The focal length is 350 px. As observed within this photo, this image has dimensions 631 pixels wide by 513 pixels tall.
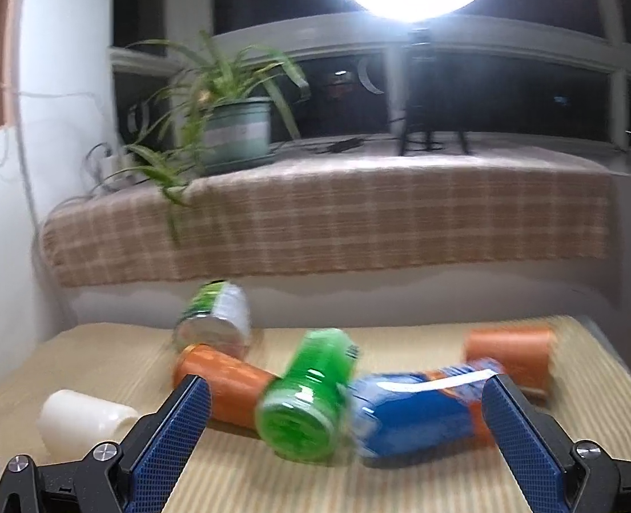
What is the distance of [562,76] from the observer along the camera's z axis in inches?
35.77

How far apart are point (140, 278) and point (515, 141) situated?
1161 millimetres

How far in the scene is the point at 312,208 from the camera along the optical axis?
424 mm

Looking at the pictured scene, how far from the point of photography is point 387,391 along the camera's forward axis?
0.765 feet

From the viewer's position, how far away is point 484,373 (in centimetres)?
23.3

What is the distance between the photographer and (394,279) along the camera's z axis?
1.455 ft

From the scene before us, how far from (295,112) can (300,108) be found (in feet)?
0.068

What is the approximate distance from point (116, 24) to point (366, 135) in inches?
35.30

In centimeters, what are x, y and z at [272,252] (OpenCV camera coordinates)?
(-5.6, -0.6, 45.3)

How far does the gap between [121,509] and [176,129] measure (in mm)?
1244

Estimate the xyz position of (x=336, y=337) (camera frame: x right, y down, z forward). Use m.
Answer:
(0.019, 0.075, 0.319)

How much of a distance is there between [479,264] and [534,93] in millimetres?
967

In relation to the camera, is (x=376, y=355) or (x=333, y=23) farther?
(x=333, y=23)

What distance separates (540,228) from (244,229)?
38.4 cm

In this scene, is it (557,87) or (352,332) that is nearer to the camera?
(352,332)

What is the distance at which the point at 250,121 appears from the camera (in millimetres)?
536

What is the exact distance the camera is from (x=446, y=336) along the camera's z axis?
15.21 inches

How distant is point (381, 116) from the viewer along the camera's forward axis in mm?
1086

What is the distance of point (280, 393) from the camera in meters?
0.248

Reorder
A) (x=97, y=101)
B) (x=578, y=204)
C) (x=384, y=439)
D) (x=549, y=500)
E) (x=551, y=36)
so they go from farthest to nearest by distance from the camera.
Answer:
(x=551, y=36)
(x=97, y=101)
(x=578, y=204)
(x=384, y=439)
(x=549, y=500)

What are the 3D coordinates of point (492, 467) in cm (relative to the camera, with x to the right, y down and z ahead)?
(13.4, 16.1, 21.0)

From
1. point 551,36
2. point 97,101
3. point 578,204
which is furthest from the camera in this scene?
point 551,36
